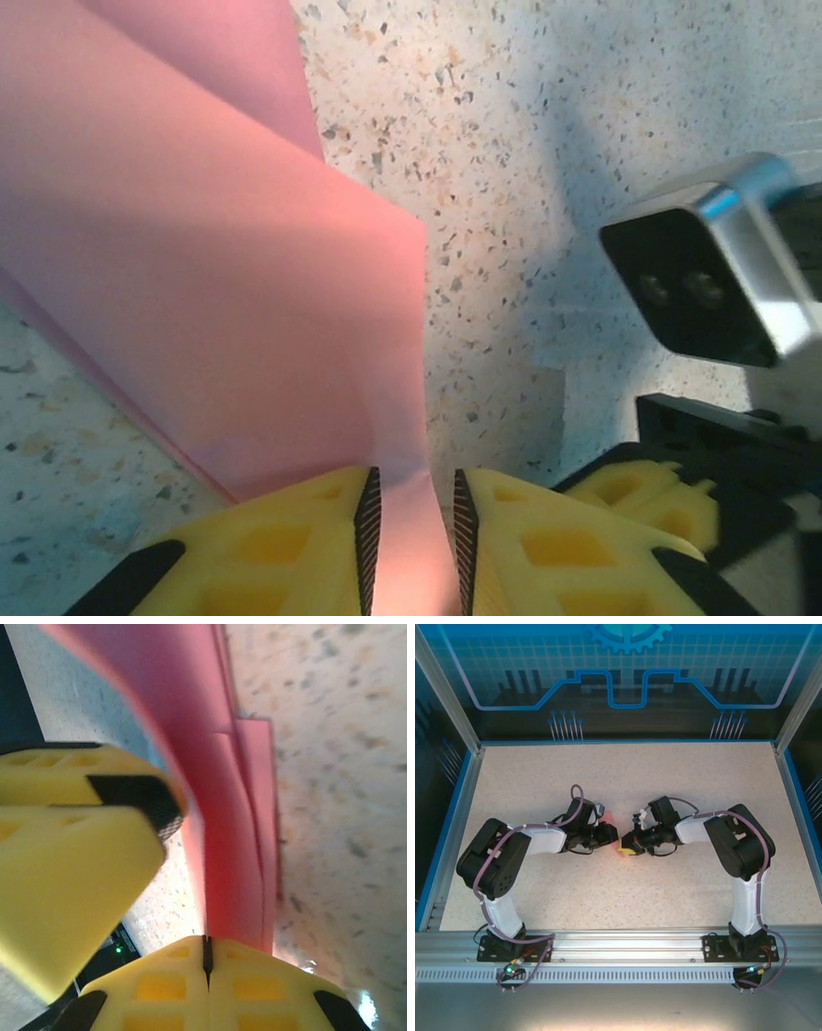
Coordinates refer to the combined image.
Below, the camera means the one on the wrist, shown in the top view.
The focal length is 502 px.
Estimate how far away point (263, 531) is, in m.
0.070
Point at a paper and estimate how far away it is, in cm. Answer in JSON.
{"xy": [194, 283], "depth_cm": 8.3}
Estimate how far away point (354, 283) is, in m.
0.103
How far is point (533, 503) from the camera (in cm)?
7.3
